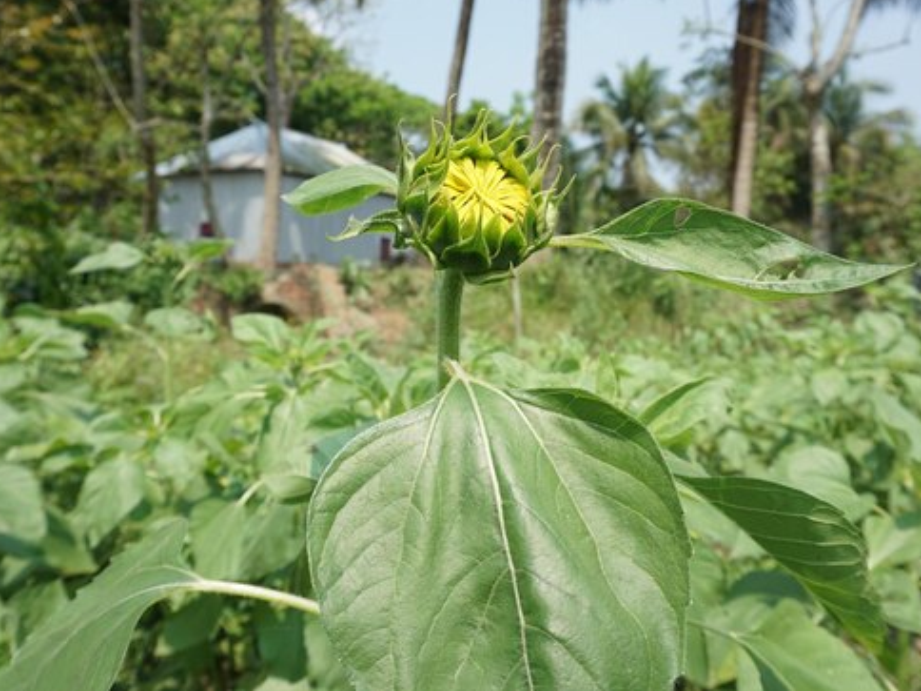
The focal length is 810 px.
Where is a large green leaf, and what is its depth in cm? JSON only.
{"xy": [725, 252], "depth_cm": 34.1}
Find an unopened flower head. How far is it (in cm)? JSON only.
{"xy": [476, 200], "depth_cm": 34.4}
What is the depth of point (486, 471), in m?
0.333
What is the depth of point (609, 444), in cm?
33.4
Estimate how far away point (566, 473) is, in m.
0.335
